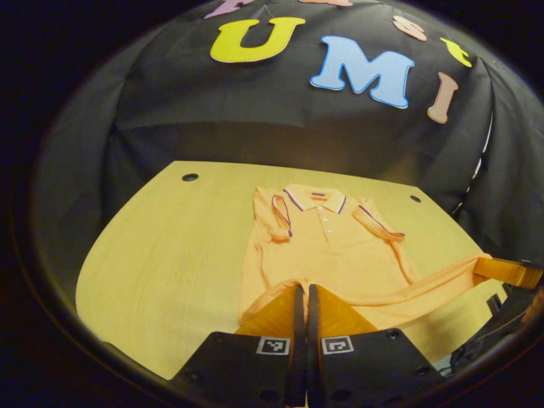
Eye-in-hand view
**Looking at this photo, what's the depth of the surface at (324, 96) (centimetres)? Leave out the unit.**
52.1

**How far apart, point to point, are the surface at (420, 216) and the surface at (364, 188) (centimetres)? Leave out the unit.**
24.1

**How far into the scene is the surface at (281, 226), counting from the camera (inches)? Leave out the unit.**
15.3

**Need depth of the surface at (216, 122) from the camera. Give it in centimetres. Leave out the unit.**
60.0

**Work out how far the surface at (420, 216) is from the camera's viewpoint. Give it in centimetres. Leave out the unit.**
46.4

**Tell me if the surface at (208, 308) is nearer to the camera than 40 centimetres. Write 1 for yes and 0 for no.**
1

